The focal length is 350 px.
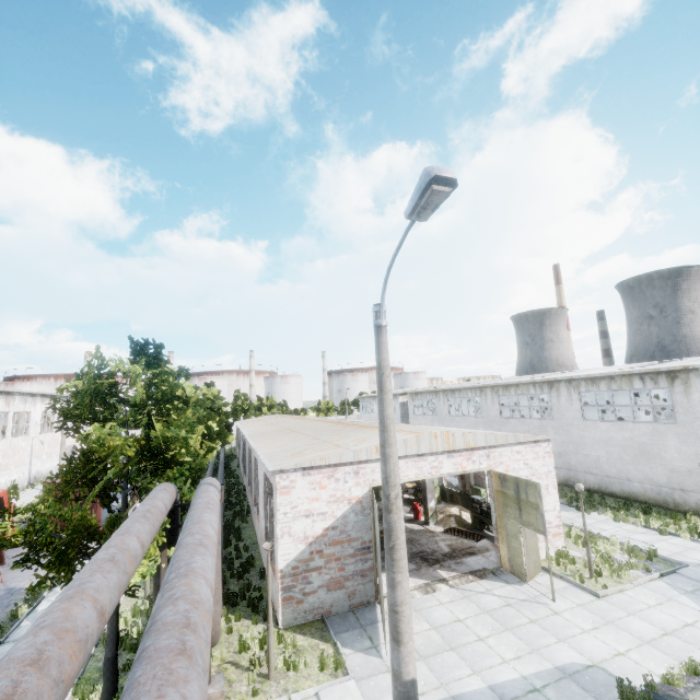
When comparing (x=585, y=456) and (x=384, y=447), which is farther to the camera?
(x=585, y=456)

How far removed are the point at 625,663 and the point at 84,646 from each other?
12.6 metres

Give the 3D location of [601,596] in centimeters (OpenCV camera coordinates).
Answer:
(866, 851, 1207)

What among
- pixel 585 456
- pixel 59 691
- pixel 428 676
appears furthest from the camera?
pixel 585 456

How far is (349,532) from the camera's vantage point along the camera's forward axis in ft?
41.2

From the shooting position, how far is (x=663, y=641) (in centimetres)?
987

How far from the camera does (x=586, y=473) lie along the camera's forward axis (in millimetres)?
24641

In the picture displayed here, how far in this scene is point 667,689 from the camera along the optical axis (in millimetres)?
8305

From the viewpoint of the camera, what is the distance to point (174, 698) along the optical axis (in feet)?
7.21

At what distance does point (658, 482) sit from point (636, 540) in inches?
252

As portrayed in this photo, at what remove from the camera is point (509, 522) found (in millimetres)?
13859

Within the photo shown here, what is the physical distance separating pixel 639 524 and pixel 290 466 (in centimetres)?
1863

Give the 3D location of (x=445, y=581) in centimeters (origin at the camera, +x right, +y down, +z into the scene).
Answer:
(369, 892, 1349)

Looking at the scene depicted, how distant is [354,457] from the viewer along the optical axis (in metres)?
12.8

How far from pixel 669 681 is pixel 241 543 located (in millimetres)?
17168

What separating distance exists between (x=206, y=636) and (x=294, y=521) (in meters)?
9.65

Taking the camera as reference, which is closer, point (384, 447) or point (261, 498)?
point (384, 447)

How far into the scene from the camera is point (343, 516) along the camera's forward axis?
495 inches

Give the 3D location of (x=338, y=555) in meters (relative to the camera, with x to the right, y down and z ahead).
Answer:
(-0.40, 7.21, 12.30)

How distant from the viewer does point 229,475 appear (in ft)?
119

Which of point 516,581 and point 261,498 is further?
point 261,498

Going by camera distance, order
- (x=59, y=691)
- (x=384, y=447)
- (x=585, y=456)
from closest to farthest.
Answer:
(x=59, y=691)
(x=384, y=447)
(x=585, y=456)

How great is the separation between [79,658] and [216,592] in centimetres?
740
